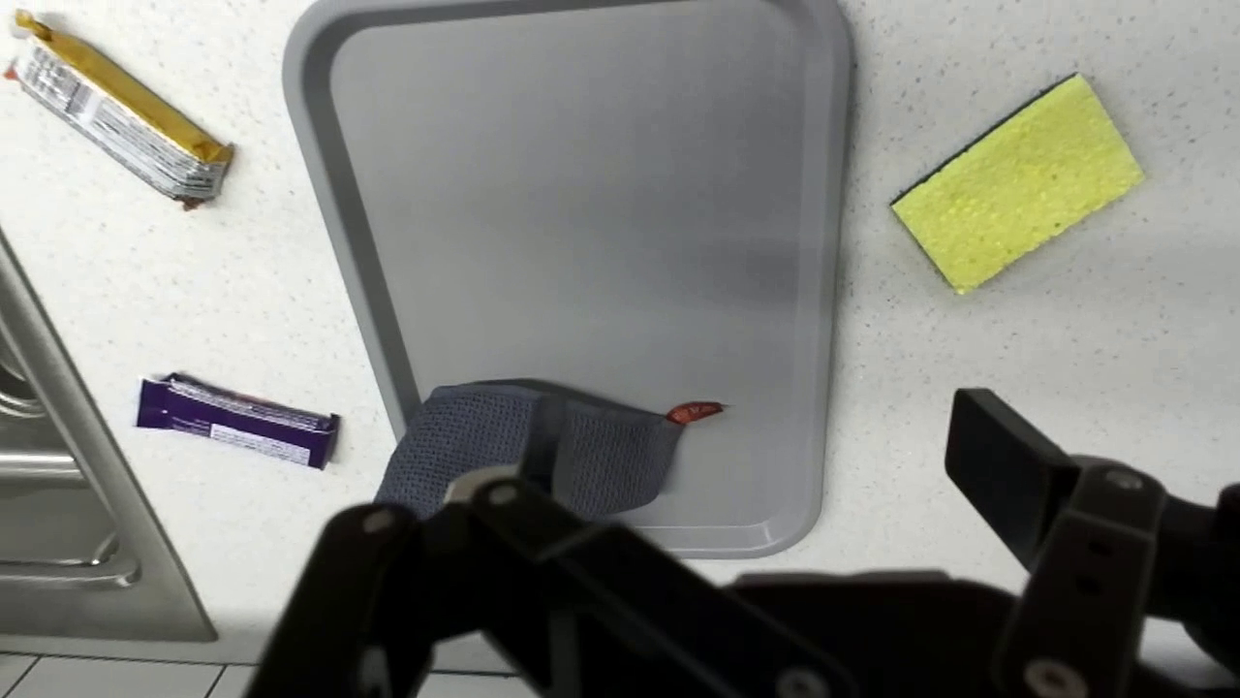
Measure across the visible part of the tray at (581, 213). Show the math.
Actual size ≈ 30.3 cm
Edge pixels: (345, 279), (836, 279)
Size in the image = 836 − 345 = 491 px
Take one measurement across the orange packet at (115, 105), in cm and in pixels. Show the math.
Actual size ≈ 4.3 cm
Edge pixels: (90, 140), (135, 79)
Size in the image = √((135 − 90)² + (140 − 79)²) = 76 px
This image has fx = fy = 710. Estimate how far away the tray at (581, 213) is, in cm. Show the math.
Depth = focal length × actual size / size in the image = 710 × 30.3 / 491 = 43.8 cm
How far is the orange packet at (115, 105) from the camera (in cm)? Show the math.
Depth = focal length × actual size / size in the image = 710 × 4.3 / 76 = 40.2 cm
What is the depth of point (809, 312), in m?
0.442
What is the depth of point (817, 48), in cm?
36.6
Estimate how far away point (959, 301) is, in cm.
44.2
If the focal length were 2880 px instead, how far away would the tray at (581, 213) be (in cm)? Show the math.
Depth = focal length × actual size / size in the image = 2880 × 30.3 / 491 = 177.7 cm
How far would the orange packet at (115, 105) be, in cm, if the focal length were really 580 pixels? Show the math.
Depth = focal length × actual size / size in the image = 580 × 4.3 / 76 = 32.8 cm
